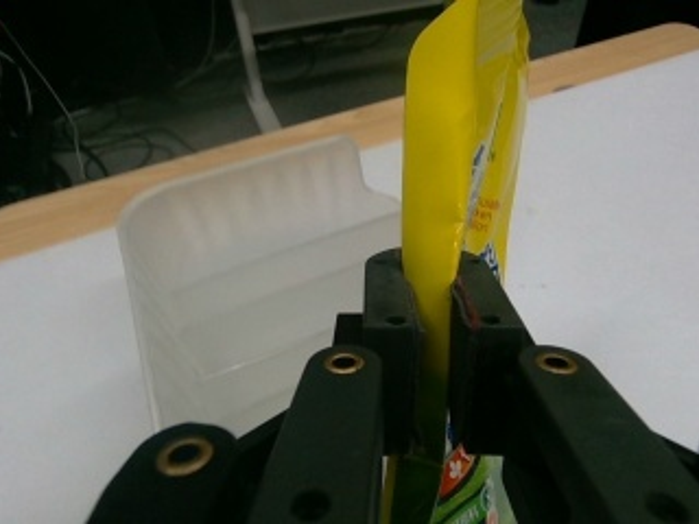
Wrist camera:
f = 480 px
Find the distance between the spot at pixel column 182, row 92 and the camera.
About 178.2 cm from the camera.
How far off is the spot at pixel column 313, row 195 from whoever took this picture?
26.5 cm or so.
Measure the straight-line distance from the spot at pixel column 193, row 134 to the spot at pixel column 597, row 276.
approx 153.9 cm
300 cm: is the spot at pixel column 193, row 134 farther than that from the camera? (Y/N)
N
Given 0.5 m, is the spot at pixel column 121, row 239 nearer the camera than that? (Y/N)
Y
